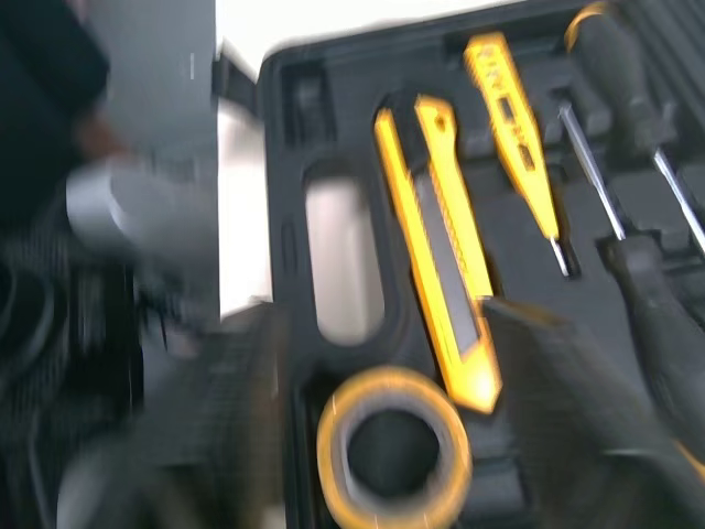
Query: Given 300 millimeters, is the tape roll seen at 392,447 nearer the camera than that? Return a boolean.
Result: true
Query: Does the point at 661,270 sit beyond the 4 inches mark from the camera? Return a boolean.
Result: true
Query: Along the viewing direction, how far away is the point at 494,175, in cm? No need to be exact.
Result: About 19 centimeters.
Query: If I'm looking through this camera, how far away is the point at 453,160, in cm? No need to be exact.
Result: Maybe 19 centimeters.
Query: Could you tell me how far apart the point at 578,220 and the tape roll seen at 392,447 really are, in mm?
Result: That's roughly 114 millimeters.
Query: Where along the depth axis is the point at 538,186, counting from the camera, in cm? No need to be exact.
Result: Maybe 18 centimeters.
